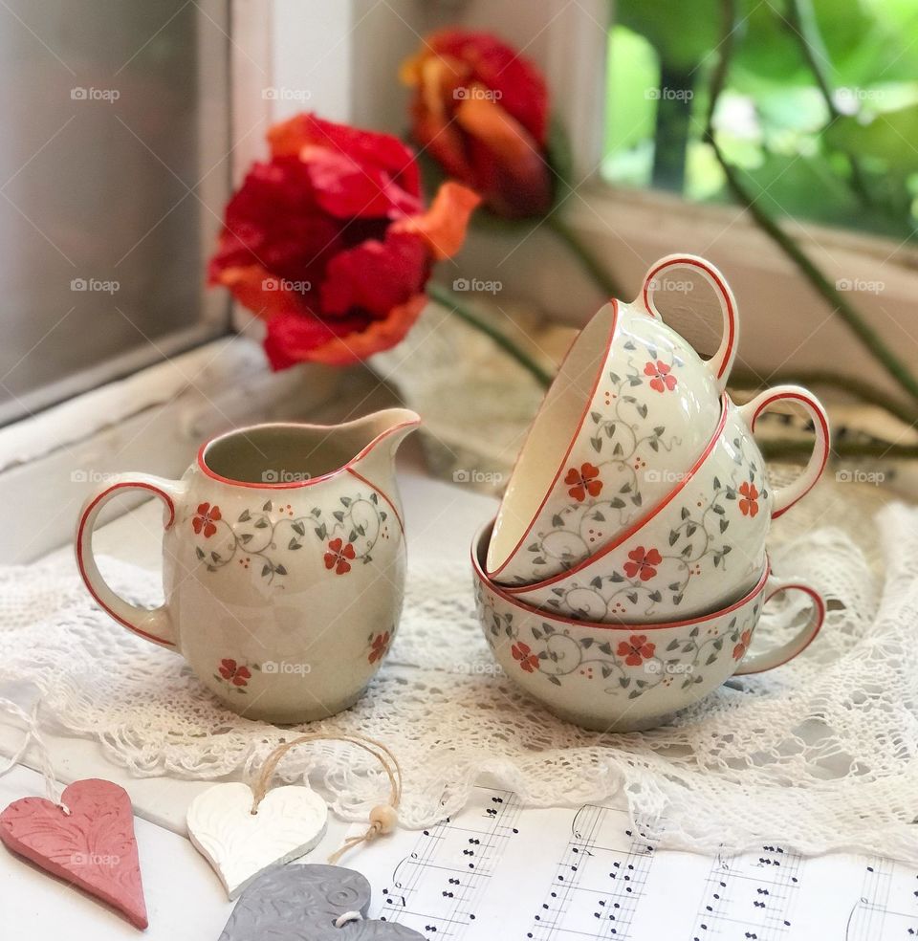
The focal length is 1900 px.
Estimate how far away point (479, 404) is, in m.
0.840
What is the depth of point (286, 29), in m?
0.791
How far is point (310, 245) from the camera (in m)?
0.760
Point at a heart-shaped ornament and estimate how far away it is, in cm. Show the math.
Location: (254, 831)
Edges: (191, 842), (327, 815)
Apparent size = √((327 − 191)² + (842 − 815)²) = 139 px
Actual size ≈ 4.2 cm
Depth = focal length × actual size / apparent size = 1900 × 4.2 / 139 = 57.4 cm
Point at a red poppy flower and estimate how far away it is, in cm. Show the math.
Location: (335, 242)
Edges: (268, 357), (396, 139)
Apparent size = √((396 − 268)² + (357 − 139)²) = 253 px
Actual size ≈ 9.9 cm
Depth = focal length × actual size / apparent size = 1900 × 9.9 / 253 = 74.3 cm
